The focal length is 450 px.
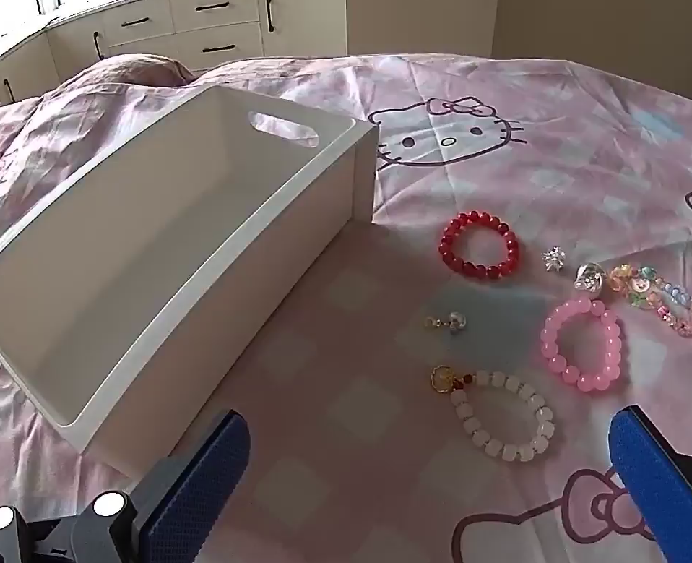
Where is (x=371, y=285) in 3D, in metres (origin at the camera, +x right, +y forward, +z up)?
(0.019, 0.338, -0.003)

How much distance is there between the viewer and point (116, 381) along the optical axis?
0.187 metres

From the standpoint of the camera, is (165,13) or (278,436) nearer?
(278,436)

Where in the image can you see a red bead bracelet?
(479, 247)

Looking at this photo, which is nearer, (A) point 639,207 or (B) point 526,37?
(A) point 639,207

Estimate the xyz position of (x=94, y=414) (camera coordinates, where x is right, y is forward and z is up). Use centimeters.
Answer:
(-11.9, 17.5, -5.9)

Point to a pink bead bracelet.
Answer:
(583, 345)

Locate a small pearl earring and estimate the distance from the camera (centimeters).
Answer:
[449,323], 30.3 centimeters

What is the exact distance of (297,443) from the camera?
0.851ft

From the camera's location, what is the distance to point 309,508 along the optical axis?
231mm

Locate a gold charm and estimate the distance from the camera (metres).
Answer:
(444, 379), 0.278 metres

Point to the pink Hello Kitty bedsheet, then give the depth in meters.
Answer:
[565, 166], 0.393 meters

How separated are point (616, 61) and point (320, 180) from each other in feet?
3.926

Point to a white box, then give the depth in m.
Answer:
(160,289), 0.347 m

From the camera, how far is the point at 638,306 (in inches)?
11.46

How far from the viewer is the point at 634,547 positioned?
18.2cm

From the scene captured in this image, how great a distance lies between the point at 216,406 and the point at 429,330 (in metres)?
0.156

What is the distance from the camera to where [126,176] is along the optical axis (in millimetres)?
330

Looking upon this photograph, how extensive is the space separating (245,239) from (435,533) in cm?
19.3

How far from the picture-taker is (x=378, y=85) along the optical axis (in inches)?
21.01

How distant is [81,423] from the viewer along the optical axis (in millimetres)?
172

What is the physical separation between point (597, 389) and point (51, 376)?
0.409 m
